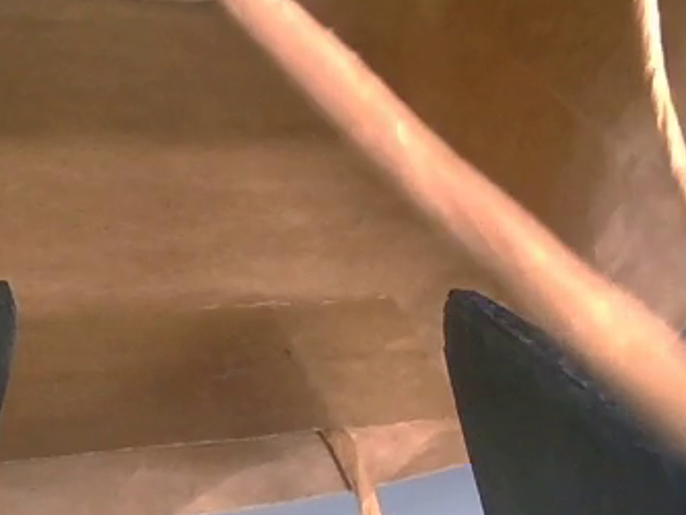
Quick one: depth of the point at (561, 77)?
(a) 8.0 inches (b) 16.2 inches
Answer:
a
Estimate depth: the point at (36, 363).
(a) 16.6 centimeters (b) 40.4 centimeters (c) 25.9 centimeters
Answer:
a
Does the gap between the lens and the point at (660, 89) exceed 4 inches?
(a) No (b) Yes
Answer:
b
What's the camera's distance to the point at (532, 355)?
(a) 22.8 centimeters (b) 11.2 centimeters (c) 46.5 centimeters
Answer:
b
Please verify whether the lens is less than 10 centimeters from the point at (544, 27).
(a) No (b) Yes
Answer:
a
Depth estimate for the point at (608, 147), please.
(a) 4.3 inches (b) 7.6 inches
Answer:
b
